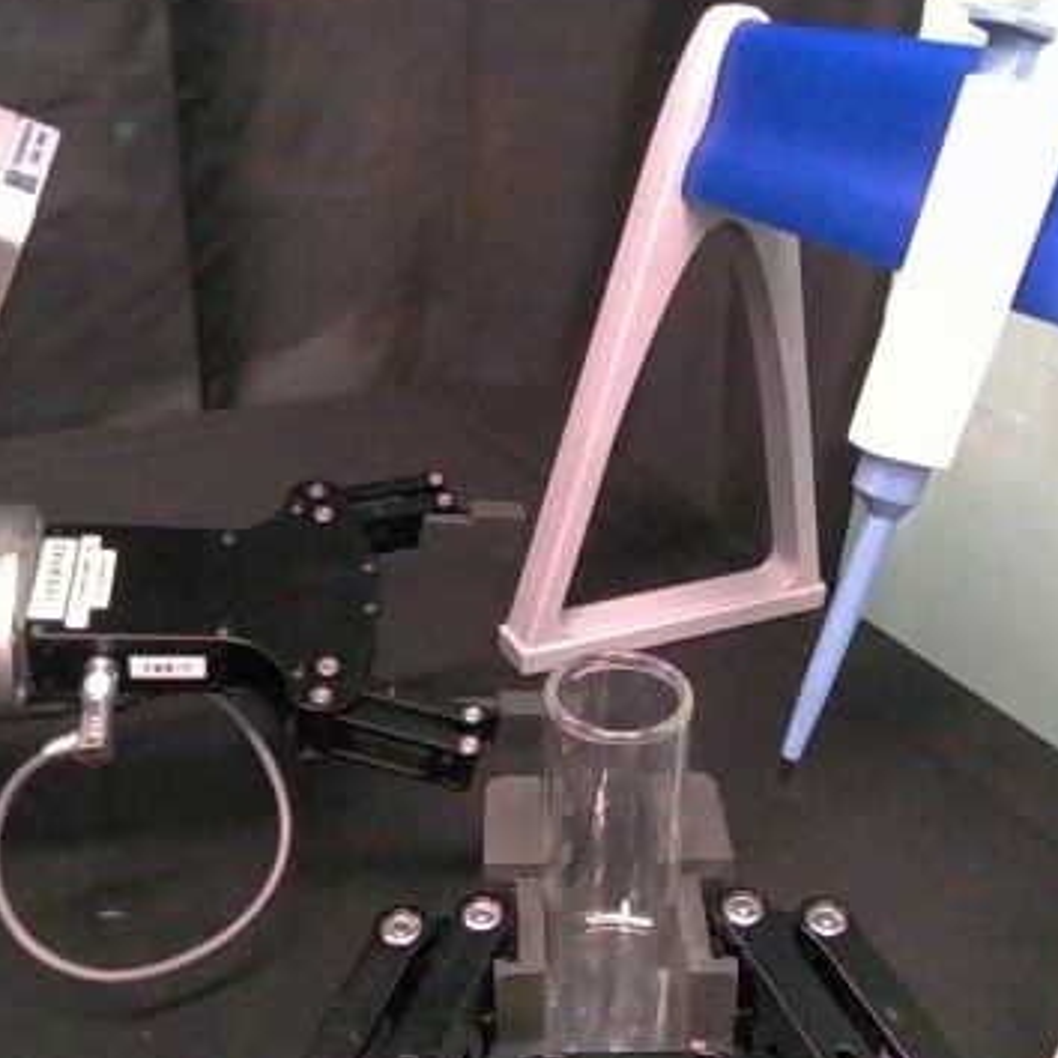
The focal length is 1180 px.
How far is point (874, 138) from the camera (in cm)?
37.1
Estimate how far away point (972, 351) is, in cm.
31.1
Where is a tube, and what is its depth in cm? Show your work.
Position in the image: (617, 703)
Endpoints: (548, 851), (679, 851)
Apparent size = 679 - 548 = 131 px
Real size ≈ 1.6 cm
Depth = focal length · real size / apparent size = 1180 · 1.6 / 131 = 14.4 cm
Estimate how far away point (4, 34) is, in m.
0.63
